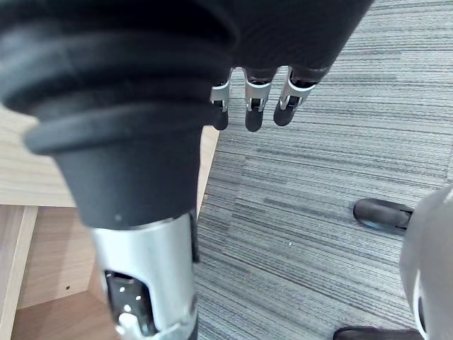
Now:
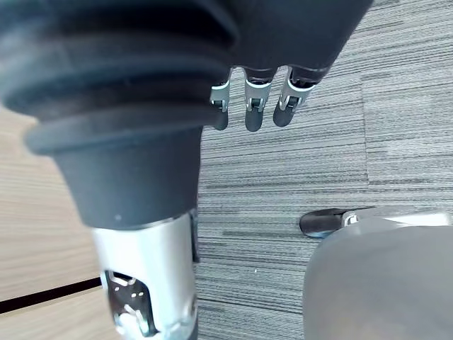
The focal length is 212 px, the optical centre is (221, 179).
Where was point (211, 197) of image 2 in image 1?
[259, 161]
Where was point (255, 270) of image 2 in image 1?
[289, 243]
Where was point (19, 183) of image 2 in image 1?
hidden
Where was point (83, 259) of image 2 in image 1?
hidden
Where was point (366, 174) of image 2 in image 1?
[445, 171]
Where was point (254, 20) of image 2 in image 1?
on the gripper
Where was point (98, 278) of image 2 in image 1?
hidden
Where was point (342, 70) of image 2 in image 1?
[447, 46]
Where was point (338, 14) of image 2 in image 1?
on the gripper
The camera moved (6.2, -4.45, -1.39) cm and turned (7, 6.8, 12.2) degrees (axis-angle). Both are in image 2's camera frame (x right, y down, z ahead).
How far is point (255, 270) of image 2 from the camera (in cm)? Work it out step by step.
Match in image 1: (289, 243)
Lens distortion: small
Without the rotation = (289, 243) rotated by (-7, -6.8, -12.2) degrees = (279, 256)
Parallax in x = 279 - 255 = 24 px
Pixels from centre = 279 - 221 = 58 px
Depth = (focal length · move right - pixels from centre · move ahead) / parallax = (212 · 6.2 - 58 · (-1.39)) / 24 = (1314.4 - (-80.62)) / 24 = 1395.02 / 24 = 58.1 cm
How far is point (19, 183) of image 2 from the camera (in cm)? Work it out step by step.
Match in image 1: hidden, so can't triangulate
Depth ≈ 33.2 cm
